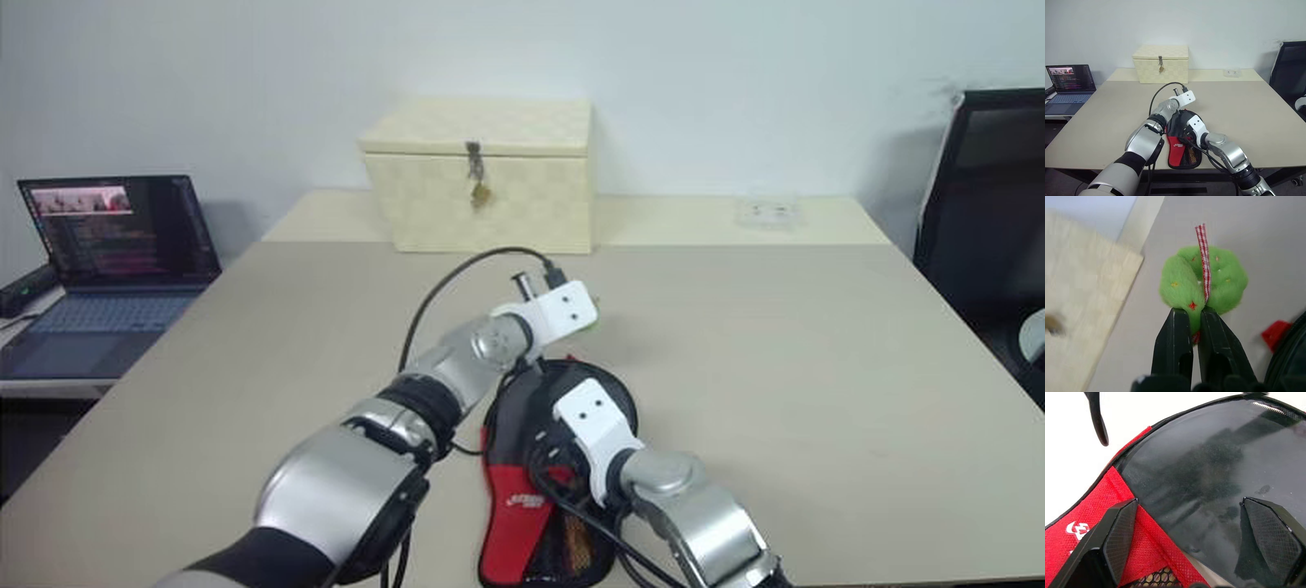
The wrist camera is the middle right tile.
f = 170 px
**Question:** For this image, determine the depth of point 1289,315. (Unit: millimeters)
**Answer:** 107

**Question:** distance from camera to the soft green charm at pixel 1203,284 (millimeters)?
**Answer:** 96

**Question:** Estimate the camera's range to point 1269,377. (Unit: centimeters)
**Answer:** 10.6

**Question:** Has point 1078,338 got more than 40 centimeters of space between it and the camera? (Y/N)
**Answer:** N.

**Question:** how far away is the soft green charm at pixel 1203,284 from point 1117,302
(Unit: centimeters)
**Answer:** 21.1

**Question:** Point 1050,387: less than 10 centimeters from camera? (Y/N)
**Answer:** N.

